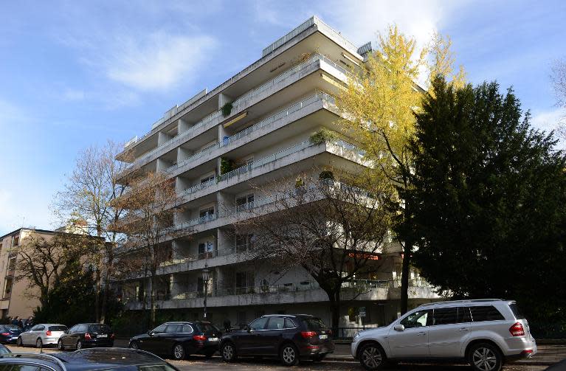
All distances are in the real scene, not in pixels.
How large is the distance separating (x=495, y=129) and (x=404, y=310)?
33.7 feet

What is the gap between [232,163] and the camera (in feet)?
114

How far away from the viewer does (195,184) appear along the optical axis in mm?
40219

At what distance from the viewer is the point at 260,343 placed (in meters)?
13.9

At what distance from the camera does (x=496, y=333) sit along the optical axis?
32.0ft

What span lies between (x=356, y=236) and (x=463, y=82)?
10484 mm

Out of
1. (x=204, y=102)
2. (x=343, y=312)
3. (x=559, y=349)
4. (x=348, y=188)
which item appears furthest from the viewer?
(x=204, y=102)

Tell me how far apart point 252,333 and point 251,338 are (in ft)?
0.59

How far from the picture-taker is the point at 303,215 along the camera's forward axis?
2112cm

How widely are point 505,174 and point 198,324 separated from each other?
13.5 metres

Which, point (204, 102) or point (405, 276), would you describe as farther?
point (204, 102)

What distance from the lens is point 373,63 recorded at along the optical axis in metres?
22.4

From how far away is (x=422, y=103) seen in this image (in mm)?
19703

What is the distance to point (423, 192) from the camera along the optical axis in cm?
1666

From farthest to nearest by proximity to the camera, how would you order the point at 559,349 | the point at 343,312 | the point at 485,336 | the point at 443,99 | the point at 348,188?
the point at 343,312
the point at 348,188
the point at 443,99
the point at 559,349
the point at 485,336

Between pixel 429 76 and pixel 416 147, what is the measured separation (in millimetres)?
6659

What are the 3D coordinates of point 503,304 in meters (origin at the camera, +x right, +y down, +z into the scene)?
(5.43, 2.92, 10.04)

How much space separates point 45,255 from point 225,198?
58.9 feet

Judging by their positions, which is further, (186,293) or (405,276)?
(186,293)

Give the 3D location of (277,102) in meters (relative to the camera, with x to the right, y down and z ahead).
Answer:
(-0.41, -6.56, 32.09)

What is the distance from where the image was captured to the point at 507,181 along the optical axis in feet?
49.0

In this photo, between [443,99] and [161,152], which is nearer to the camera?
[443,99]

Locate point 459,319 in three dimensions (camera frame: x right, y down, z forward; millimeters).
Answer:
(4508, 3414, 10430)
